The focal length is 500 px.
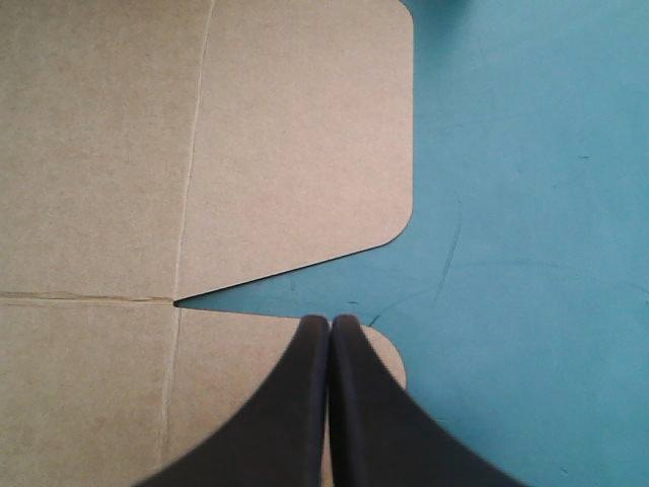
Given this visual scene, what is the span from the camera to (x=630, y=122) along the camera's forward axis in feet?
0.718

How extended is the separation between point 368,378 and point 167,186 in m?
0.155

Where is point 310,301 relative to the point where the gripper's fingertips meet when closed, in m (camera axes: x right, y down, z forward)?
(-0.006, 0.001, 0.079)

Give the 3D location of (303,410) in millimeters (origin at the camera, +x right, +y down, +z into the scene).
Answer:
(-3, 30, 78)

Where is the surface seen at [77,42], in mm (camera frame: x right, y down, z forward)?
(-118, -86, 243)

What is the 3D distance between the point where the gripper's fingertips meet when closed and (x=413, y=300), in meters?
0.086

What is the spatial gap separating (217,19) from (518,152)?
0.501 feet

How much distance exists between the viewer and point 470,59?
9.09 inches

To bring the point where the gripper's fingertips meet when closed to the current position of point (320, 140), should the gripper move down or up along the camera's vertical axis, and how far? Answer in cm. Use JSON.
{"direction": "up", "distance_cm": 6.7}

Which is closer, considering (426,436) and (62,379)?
(426,436)

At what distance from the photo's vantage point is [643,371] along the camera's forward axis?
0.189 metres

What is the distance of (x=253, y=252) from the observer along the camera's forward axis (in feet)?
0.679

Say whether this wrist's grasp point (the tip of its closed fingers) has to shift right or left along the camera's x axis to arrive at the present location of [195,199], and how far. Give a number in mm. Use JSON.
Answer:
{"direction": "left", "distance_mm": 56}

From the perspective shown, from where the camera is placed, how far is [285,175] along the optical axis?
216mm

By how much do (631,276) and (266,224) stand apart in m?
0.148

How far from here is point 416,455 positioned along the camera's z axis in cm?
6.6

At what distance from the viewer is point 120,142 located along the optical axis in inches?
8.81

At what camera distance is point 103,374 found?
19.6 centimetres

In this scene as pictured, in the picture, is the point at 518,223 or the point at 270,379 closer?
the point at 270,379

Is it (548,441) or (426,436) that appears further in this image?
(548,441)

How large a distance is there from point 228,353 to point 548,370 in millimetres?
122

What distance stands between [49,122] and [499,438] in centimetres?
23.0

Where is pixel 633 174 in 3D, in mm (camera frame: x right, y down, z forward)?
(130, -19, 212)

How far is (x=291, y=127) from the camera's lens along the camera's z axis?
22.3 cm
